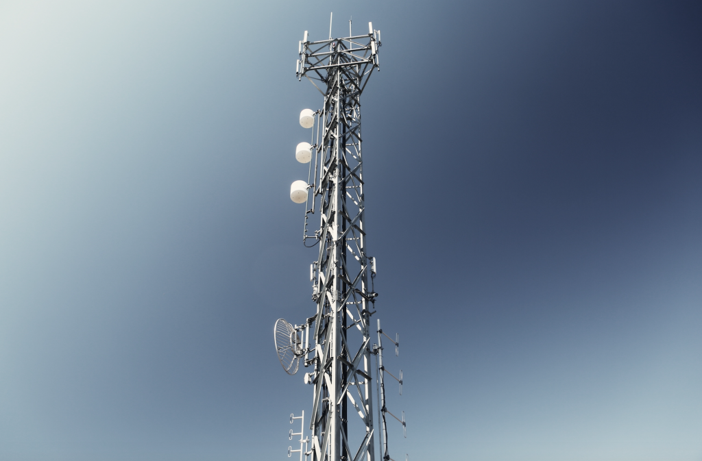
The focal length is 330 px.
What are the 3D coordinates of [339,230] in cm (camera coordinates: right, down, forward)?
(-32, 0, 958)

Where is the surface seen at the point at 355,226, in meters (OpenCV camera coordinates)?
(0.14, -0.13, 10.30)

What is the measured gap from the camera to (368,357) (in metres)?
8.59

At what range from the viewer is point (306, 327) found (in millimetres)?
9773

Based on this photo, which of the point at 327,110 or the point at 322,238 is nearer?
the point at 322,238

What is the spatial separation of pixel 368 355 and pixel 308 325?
2135mm

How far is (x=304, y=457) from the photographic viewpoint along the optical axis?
8.29m

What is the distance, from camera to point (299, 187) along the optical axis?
440 inches

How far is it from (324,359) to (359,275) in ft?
8.17

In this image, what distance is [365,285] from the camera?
9.54 meters

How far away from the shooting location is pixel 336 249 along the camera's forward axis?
9133 millimetres

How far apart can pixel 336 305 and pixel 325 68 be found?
8678mm

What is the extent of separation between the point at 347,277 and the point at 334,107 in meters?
6.31

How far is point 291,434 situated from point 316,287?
3.97m

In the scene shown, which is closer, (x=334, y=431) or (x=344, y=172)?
(x=334, y=431)

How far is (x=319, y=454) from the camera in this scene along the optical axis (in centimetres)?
767

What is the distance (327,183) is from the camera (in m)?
11.1

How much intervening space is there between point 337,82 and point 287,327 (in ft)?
28.0

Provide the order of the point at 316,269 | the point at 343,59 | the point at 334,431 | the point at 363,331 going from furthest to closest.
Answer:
1. the point at 343,59
2. the point at 316,269
3. the point at 363,331
4. the point at 334,431

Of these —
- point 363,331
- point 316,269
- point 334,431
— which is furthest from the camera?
point 316,269

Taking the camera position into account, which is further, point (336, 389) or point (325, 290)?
point (325, 290)

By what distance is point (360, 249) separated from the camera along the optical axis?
32.9 feet

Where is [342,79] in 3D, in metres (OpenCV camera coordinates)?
(-0.31, -5.53, 12.28)
